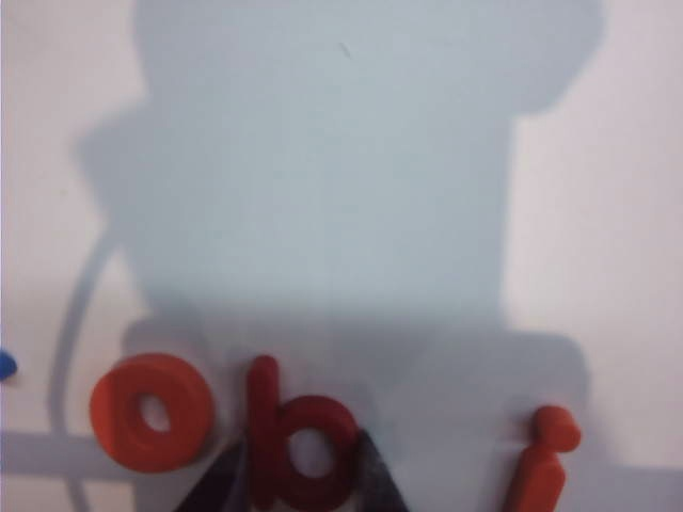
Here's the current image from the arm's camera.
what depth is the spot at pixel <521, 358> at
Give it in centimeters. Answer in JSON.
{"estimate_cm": 9}
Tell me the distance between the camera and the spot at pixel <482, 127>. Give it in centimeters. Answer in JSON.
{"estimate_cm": 9}
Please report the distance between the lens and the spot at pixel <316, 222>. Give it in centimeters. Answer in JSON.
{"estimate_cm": 9}
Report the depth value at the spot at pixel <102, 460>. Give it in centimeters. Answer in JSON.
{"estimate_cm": 11}
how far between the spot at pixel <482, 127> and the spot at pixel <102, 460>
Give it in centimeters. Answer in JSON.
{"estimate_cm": 10}
